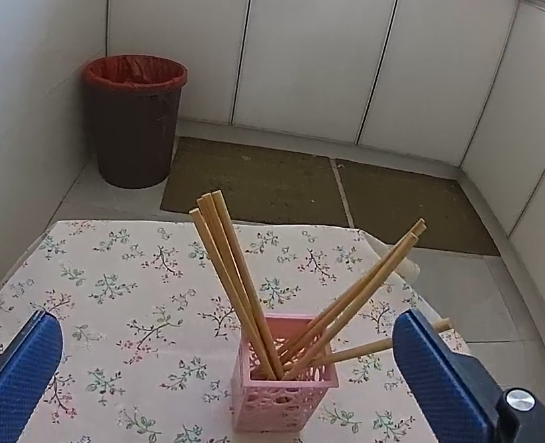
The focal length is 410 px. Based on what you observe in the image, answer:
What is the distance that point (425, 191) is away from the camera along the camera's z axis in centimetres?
130.6

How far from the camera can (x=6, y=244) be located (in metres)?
0.665

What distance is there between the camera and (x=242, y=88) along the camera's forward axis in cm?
115.1

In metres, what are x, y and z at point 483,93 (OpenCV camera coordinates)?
(0.699, -0.402, 1.158)

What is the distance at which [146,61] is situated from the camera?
1.019m

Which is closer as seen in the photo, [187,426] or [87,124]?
[187,426]

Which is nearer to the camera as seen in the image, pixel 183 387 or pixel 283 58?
pixel 183 387

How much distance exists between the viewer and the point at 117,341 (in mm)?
406

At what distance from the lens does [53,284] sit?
44.0 cm

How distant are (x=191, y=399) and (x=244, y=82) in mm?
964

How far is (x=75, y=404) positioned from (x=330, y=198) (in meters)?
0.939

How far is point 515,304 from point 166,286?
3.101 ft

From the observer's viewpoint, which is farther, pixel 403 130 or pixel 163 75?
pixel 403 130

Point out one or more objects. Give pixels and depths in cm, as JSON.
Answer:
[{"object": "pink holder", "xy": [283, 393], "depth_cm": 31.4}]

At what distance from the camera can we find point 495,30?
102.2 centimetres

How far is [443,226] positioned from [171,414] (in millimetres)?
1038

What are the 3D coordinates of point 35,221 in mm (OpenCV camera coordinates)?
(-519, 5, 791)

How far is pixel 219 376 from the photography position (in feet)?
1.324
